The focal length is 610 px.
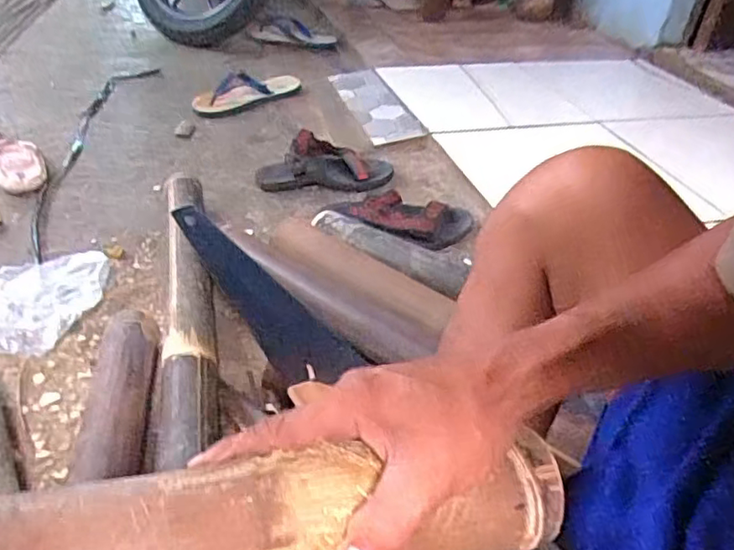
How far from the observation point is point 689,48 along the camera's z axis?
1.684m

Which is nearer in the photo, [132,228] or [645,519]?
[645,519]

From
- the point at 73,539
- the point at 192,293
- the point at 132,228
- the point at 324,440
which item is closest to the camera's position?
the point at 73,539

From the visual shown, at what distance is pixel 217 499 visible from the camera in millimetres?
257

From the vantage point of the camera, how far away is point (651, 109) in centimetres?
156.9

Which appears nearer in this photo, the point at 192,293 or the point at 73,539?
the point at 73,539

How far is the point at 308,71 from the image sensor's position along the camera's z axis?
1.611m

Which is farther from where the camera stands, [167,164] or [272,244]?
[167,164]

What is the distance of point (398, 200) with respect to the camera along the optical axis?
1.068 m

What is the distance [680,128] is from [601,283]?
119.4 centimetres

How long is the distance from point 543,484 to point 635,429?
0.135 meters

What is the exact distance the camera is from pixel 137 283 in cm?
91.4

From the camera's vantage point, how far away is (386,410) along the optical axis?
295mm

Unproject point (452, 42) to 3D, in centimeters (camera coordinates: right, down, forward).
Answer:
(24.0, -65.8, 175.3)

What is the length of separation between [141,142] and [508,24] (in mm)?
1172

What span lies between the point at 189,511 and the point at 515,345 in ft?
0.580

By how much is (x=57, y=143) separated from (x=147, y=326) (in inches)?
24.86

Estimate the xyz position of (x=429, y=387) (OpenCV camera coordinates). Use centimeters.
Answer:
(3.0, 5.4, 29.8)

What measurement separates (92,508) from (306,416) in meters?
0.103

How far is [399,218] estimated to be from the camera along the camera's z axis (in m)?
1.009

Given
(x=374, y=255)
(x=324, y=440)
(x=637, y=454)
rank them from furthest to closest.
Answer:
1. (x=374, y=255)
2. (x=637, y=454)
3. (x=324, y=440)

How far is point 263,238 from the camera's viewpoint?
96.5cm

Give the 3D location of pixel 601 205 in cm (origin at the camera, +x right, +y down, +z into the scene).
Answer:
(17.5, -5.2, 47.1)
